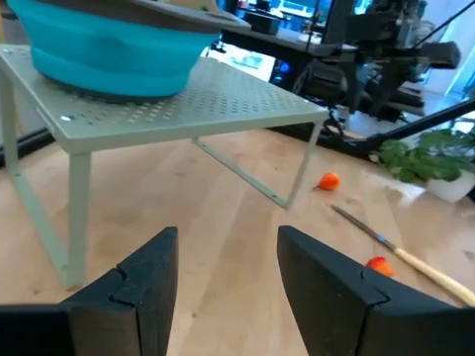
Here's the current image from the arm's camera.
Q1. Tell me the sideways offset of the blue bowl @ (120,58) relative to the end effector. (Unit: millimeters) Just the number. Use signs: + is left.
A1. +65

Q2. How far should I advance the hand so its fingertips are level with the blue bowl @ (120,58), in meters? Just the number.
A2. 0.148

